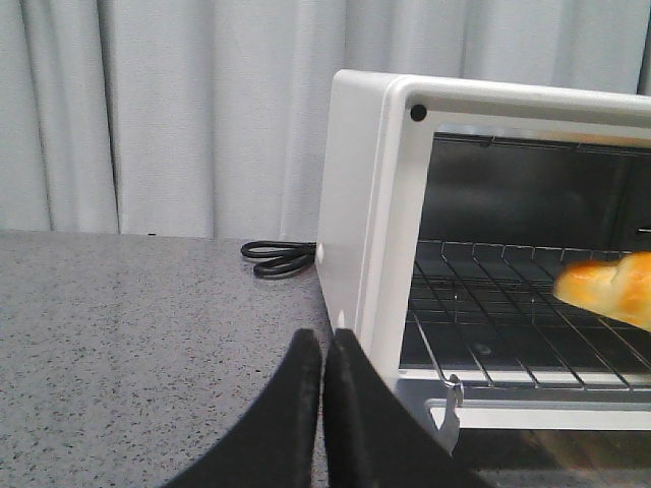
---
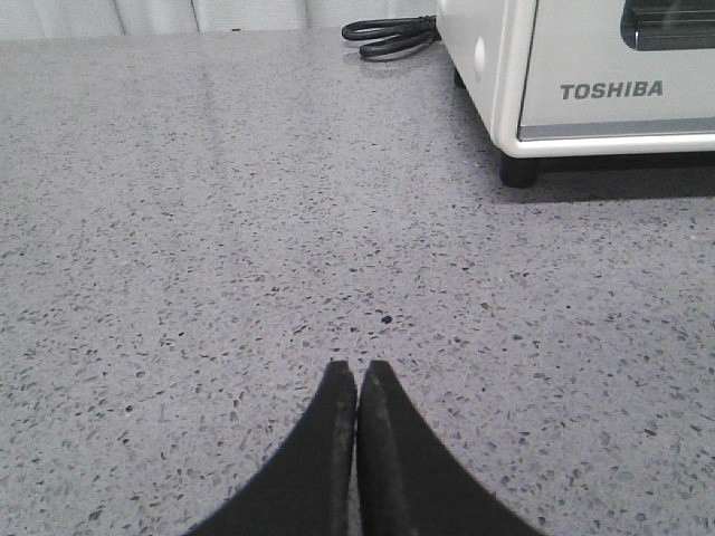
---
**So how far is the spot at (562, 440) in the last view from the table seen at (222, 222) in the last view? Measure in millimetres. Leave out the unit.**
171

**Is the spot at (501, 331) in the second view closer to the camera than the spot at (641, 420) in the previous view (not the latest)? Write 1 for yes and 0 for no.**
1

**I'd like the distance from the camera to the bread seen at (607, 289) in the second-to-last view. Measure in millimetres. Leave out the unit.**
286

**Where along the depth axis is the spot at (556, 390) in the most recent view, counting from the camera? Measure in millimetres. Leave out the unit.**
167

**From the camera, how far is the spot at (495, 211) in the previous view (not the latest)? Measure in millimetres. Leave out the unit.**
478

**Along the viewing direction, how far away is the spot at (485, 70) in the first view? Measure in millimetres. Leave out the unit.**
577

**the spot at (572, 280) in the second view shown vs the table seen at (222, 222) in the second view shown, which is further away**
table seen at (222, 222) in the second view shown

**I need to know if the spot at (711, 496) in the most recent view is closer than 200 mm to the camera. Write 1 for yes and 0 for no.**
1

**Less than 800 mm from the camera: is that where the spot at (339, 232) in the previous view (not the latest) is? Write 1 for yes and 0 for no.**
1

